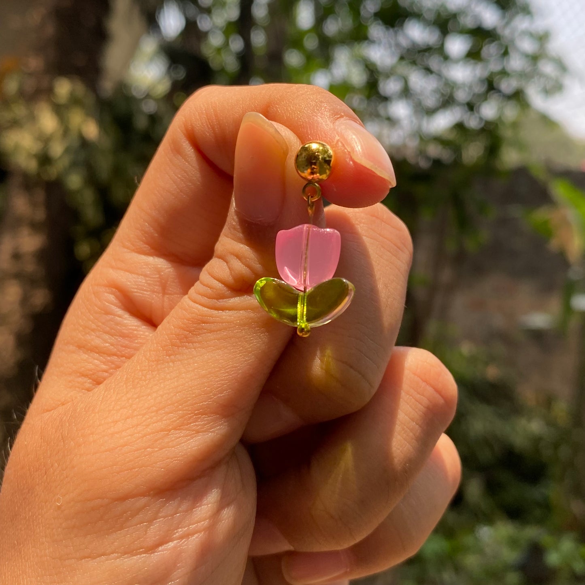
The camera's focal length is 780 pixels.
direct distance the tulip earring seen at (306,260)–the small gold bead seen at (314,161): 1.4cm
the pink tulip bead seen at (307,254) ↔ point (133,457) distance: 3.9cm
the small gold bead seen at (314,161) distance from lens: 11.2cm
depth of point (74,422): 11.8cm
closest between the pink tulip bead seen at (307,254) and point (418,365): The pink tulip bead seen at (307,254)
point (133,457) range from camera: 11.3cm
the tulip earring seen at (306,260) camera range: 11.5cm
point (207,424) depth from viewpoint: 11.5cm
